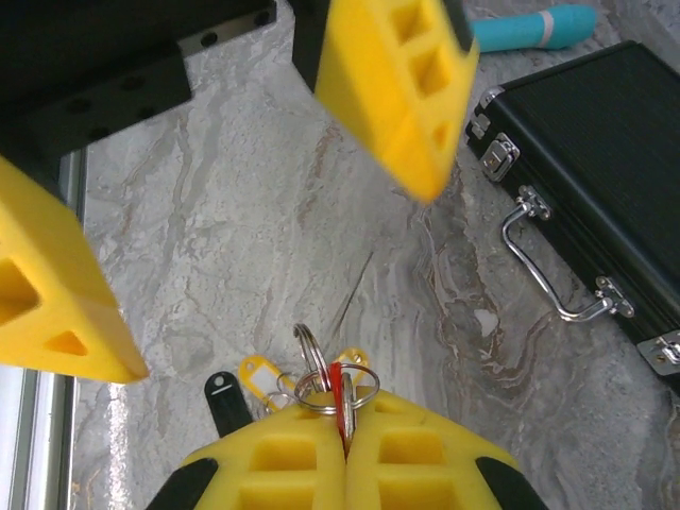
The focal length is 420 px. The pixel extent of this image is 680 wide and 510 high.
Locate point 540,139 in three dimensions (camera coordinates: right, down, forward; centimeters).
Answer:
(15.9, -9.3, 33.0)

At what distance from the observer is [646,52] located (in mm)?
402

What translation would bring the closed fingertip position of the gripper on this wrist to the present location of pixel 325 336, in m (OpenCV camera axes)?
(-0.013, 0.023, 0.207)

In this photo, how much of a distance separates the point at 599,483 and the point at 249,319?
263mm

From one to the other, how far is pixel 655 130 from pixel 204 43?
384 mm

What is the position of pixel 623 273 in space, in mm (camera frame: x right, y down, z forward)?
(206, 13, 300)

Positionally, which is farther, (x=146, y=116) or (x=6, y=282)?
(x=146, y=116)

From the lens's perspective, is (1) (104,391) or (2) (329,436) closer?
(2) (329,436)

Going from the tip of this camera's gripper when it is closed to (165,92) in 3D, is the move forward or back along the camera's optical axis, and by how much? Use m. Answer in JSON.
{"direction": "forward", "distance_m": 0.033}

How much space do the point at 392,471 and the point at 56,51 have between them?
0.117 metres

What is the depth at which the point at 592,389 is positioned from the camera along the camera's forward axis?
0.305 m

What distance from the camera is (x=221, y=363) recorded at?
282 millimetres

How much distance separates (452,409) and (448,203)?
175 mm

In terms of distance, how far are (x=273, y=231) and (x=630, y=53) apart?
38.4 centimetres

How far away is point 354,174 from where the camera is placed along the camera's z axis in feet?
1.221

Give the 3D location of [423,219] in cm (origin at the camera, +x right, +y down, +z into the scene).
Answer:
(7.1, -3.1, 35.8)

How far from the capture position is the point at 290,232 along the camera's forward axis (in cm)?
33.7

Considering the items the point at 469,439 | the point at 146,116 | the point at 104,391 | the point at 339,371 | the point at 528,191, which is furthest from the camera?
the point at 528,191

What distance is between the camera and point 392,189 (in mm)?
369

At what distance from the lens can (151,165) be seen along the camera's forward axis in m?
0.351

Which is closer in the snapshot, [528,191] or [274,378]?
[274,378]

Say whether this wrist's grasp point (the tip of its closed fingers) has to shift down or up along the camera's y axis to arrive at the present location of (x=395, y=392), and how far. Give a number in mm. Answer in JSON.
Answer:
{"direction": "down", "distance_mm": 60}

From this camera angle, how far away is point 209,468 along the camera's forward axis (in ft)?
0.202

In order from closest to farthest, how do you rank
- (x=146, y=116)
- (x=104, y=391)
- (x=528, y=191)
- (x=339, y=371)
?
(x=339, y=371) → (x=146, y=116) → (x=104, y=391) → (x=528, y=191)

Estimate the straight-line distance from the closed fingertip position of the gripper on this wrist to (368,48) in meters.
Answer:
0.088

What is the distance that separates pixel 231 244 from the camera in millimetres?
325

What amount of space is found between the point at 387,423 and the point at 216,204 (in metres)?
0.297
